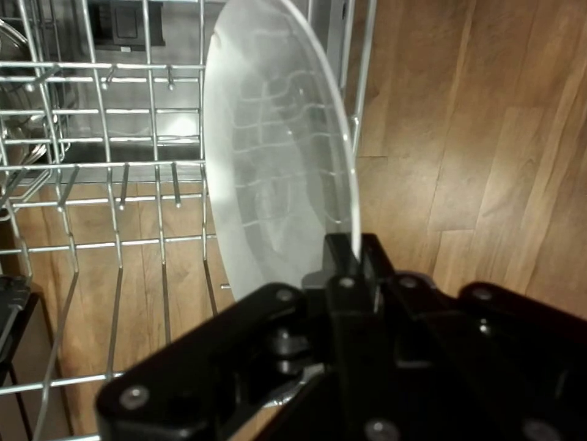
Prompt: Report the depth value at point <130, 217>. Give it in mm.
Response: 1035

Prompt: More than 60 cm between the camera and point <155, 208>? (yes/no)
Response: yes

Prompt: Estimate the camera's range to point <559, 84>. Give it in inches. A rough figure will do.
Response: 45

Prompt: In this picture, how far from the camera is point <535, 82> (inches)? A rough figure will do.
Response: 44

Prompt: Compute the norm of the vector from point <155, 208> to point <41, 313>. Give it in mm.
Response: 364

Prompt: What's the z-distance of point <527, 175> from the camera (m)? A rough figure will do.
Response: 1.25

